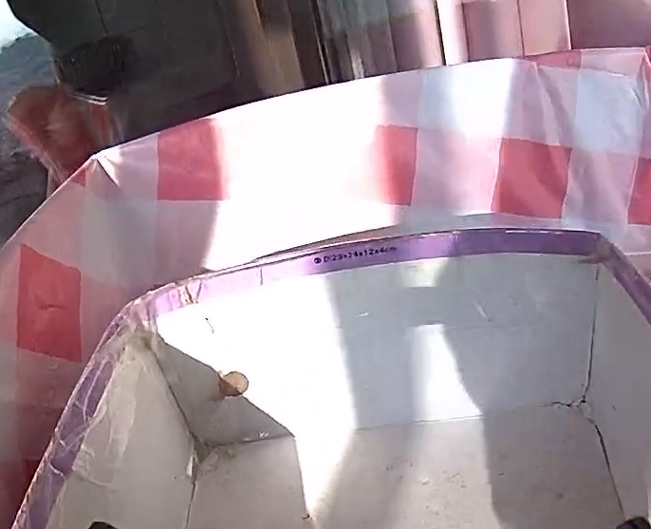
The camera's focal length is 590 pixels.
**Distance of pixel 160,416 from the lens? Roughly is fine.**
30 cm.

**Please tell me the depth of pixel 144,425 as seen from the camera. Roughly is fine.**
About 29 cm from the camera.

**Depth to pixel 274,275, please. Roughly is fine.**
That's 29 cm.

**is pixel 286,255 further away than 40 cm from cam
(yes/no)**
No.

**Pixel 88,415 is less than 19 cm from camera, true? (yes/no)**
No.

